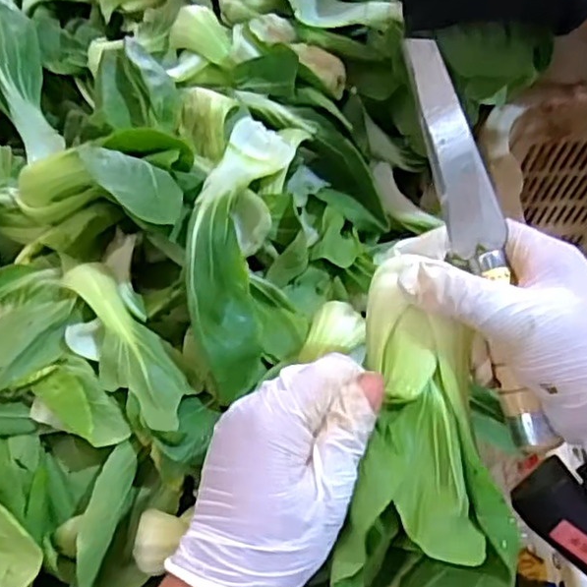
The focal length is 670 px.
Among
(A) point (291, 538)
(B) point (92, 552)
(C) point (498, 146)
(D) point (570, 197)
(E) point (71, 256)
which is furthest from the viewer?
(D) point (570, 197)

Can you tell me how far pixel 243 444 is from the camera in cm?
27.5

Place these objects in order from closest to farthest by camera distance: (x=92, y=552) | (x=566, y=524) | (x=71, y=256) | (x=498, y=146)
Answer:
(x=566, y=524)
(x=92, y=552)
(x=71, y=256)
(x=498, y=146)

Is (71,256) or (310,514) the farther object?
(71,256)

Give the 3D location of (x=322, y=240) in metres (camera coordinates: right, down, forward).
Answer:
(0.020, -0.037, 0.466)

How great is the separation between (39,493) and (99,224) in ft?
0.551

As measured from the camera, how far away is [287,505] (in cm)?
26.3

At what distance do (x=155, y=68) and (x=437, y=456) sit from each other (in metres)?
0.330

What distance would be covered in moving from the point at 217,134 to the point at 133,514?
25.0 cm

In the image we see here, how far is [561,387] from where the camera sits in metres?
0.270

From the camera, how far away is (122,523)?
15.22 inches

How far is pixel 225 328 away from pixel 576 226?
57.7 centimetres

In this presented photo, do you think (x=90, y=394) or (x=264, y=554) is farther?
(x=90, y=394)

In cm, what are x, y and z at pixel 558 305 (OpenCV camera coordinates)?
(10.9, 0.5, 27.5)

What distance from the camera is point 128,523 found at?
1.270 ft

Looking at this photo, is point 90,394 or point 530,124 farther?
point 530,124

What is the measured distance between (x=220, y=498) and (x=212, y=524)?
0.011 metres

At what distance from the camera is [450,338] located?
0.972ft

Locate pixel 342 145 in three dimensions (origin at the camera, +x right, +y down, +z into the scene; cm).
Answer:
(3.5, -10.6, 48.4)

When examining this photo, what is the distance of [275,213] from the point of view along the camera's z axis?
447 millimetres

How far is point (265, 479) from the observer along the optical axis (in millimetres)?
266

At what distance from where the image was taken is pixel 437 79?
322mm
